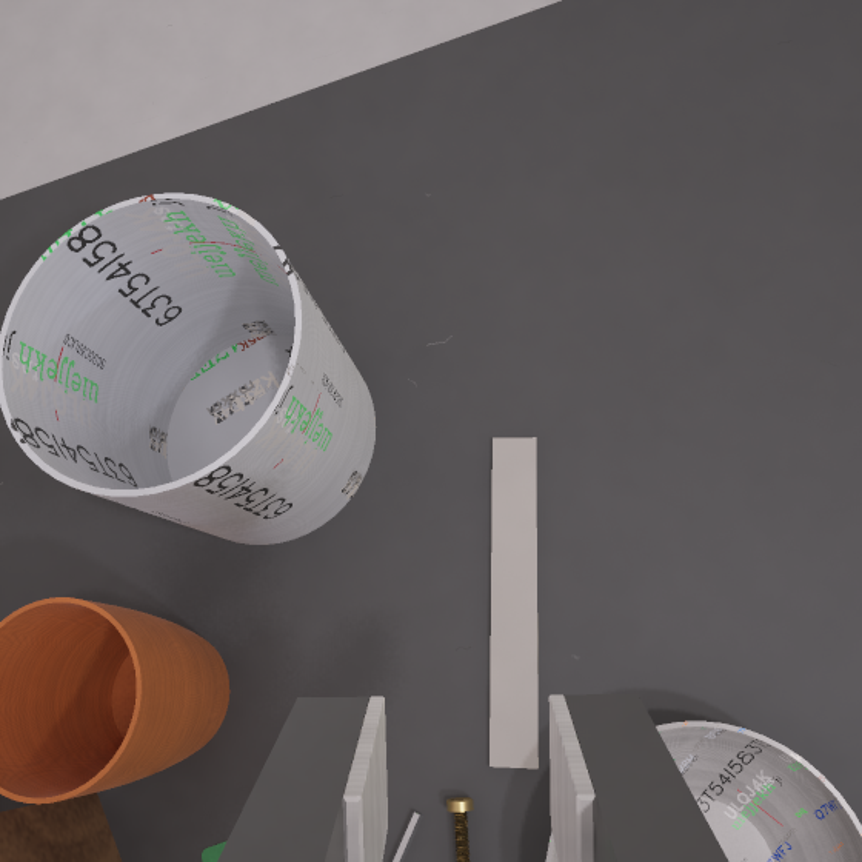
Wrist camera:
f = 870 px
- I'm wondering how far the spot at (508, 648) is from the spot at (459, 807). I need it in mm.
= 69
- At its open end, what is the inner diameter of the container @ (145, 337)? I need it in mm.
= 113
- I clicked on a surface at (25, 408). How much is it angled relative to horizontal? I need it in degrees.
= 89
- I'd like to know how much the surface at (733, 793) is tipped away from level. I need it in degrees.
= 29
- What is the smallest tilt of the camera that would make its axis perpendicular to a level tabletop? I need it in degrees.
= 19
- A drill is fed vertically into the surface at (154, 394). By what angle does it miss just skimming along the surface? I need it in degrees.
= 1
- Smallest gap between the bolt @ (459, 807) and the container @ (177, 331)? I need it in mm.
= 136
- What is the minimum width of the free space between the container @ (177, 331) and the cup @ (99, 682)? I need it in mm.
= 38
